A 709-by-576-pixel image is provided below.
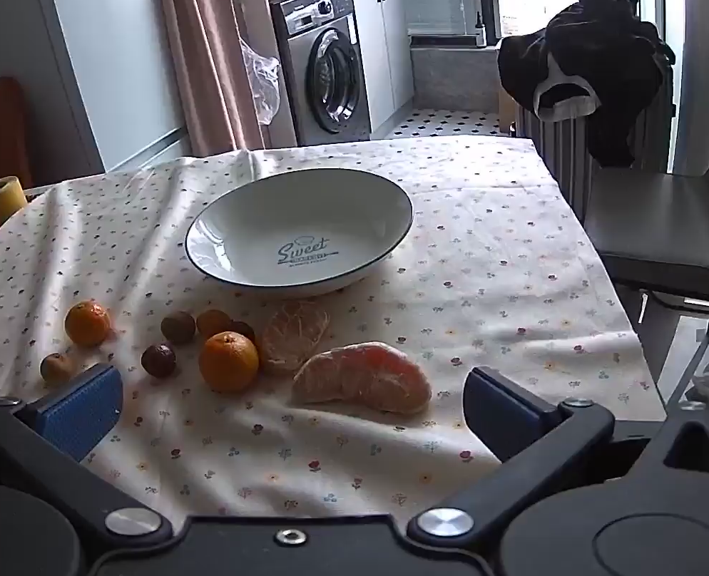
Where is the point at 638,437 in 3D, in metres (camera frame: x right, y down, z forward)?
(0.050, 0.026, 0.081)

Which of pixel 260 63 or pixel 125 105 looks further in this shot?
pixel 260 63

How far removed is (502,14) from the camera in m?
2.47

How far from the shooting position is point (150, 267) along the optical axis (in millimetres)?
476

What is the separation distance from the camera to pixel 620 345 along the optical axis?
1.086 ft

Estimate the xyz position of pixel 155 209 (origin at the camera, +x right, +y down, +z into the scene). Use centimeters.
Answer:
(-22.9, -9.0, 58.1)

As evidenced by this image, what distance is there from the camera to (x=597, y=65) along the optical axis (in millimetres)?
1039

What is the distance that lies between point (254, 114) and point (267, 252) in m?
1.10

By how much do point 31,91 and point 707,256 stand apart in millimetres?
1504

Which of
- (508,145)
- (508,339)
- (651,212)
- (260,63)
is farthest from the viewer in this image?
(260,63)

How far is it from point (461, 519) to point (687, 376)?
1.52 meters

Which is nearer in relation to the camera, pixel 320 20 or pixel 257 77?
pixel 257 77

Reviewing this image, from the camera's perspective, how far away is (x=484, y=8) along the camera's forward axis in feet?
8.08

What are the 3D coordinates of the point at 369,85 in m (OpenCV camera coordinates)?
(0.083, -0.912, 2.282)

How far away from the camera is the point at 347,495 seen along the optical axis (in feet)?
0.90

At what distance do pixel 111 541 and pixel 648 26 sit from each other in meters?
1.36

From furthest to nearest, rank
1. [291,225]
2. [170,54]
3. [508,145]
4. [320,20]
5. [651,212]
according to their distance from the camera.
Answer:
[320,20]
[170,54]
[651,212]
[508,145]
[291,225]

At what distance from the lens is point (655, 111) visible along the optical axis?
1.08 m

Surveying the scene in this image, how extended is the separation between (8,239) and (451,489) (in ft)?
1.92

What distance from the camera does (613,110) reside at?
1.08 metres

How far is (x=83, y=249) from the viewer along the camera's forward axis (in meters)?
0.53

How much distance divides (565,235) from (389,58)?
2263mm

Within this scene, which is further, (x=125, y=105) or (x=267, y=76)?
(x=267, y=76)
